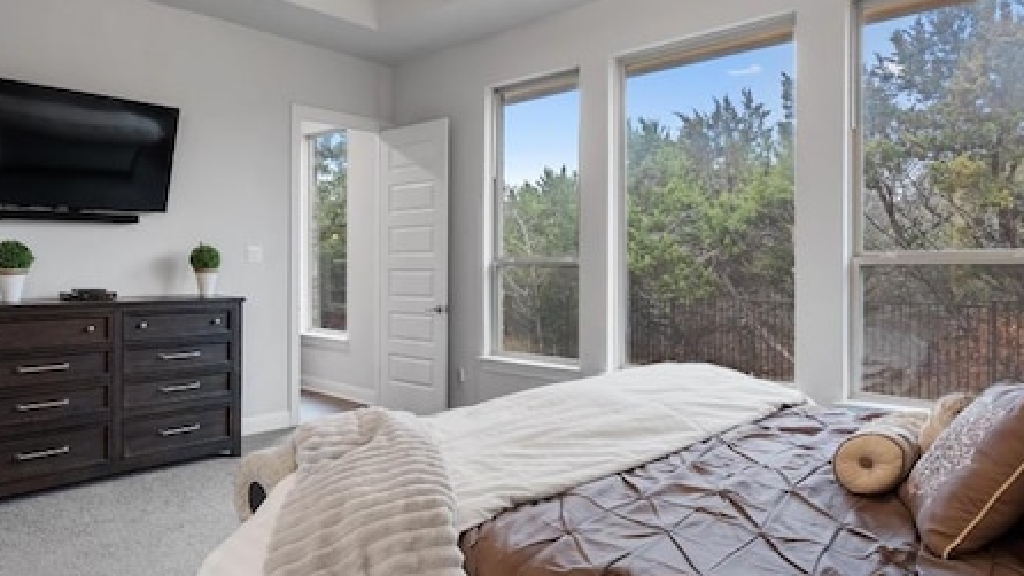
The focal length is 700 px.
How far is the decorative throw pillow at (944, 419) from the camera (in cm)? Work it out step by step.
Edge pixels: (972, 394), (921, 450)
True size ≈ 18.1 cm
Size in the image = sqrt((972 - 921)^2 + (450 - 394)^2) = 76 px
Depth = focal length * true size / size in the image = 700 * 18.1 / 76 = 166.7 cm
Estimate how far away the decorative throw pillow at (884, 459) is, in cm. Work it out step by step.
Edge pixels: (833, 454), (920, 454)
True size ≈ 19.1 cm
Size in the image = 920 - 833 = 87 px
Depth = focal length * true size / size in the image = 700 * 19.1 / 87 = 153.7 cm
